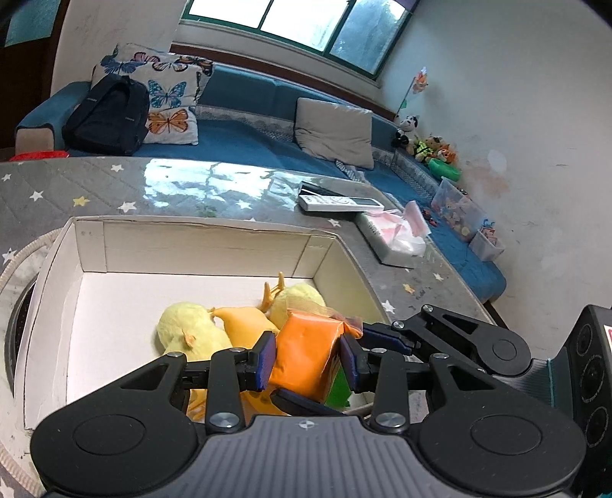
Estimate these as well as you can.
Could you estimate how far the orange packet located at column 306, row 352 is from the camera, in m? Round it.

about 0.14 meters

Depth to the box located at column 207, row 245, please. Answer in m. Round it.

about 0.27 meters

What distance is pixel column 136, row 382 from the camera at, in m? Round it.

about 0.07 meters

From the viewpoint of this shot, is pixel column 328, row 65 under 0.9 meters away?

nope

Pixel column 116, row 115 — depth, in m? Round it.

about 0.86 meters

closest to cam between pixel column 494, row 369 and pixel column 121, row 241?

pixel column 494, row 369

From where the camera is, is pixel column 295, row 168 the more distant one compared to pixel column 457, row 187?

nope

